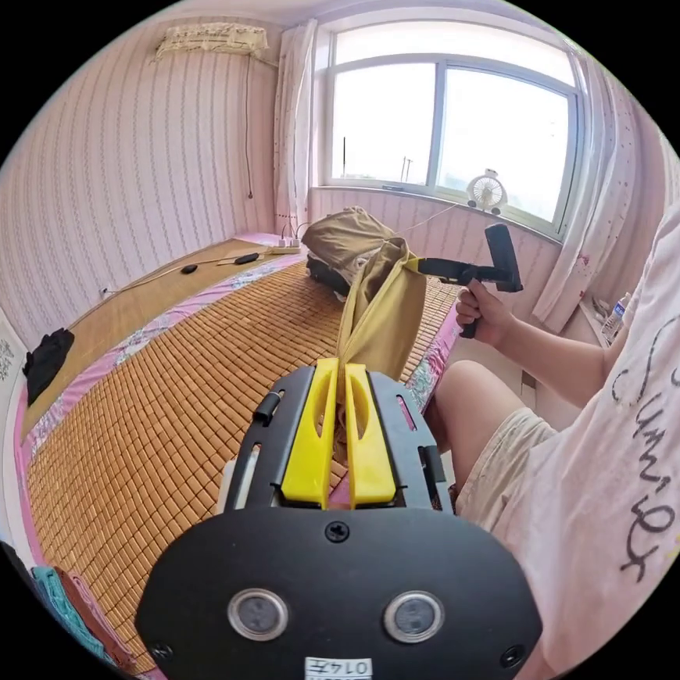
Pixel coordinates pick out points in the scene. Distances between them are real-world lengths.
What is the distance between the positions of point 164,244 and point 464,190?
2.293m

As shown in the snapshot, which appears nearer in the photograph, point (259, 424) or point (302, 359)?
point (259, 424)

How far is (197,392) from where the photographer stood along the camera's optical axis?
0.494 metres

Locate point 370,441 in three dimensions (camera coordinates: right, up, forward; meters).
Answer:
(0.011, -0.037, 0.074)

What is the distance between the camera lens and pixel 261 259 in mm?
1229

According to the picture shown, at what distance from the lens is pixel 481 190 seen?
1085 mm

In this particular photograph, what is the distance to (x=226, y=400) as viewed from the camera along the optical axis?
18.94 inches

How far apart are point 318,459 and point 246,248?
1.663 metres

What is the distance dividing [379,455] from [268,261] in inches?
51.60

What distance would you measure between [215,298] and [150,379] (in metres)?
0.469

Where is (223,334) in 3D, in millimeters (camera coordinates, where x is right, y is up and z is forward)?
(-388, 25, 682)

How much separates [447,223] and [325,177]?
4.123 ft

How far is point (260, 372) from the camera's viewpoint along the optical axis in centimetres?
55.2

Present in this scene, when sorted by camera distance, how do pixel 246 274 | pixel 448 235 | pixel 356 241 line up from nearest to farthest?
1. pixel 356 241
2. pixel 246 274
3. pixel 448 235

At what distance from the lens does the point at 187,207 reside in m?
1.351

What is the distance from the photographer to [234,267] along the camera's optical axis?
1.149m

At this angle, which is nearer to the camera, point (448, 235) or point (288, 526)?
point (288, 526)

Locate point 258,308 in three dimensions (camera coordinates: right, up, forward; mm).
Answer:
(-309, 123, 801)

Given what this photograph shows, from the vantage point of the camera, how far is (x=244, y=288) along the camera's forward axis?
94.5 centimetres

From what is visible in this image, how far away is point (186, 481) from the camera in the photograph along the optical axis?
316mm

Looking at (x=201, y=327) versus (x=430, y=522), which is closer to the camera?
(x=430, y=522)

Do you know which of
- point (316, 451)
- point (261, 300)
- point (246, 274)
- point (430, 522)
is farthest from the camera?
point (246, 274)

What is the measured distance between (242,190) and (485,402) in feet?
7.556
